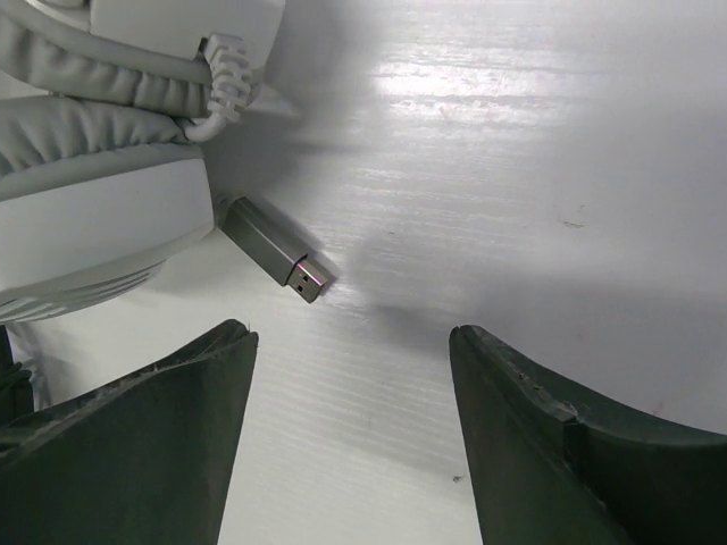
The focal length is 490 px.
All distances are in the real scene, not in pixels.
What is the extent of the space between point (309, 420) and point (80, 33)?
15.5 cm

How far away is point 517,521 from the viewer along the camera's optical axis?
0.296ft

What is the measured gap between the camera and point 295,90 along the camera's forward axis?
0.167 m

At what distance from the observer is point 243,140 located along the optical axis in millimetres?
180

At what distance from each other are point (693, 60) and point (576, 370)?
0.093 meters

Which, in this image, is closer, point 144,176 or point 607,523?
point 607,523

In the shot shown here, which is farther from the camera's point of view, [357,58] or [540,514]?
[357,58]

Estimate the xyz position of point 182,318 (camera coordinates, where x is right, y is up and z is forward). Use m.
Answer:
(-0.080, -0.020, 0.214)

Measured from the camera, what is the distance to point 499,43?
141mm

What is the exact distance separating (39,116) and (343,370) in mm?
127

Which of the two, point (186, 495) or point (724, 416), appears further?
point (724, 416)

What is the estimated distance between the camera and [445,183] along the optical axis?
0.514 feet

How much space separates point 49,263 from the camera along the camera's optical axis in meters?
0.106

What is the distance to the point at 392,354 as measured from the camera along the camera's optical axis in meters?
0.180

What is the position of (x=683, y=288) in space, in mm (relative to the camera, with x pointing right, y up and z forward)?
(91, -5, 140)

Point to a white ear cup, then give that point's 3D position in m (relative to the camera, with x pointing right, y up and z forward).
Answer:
(40, 240), at (-0.070, 0.007, 0.105)

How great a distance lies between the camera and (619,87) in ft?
0.437

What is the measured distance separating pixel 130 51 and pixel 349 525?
0.193 m
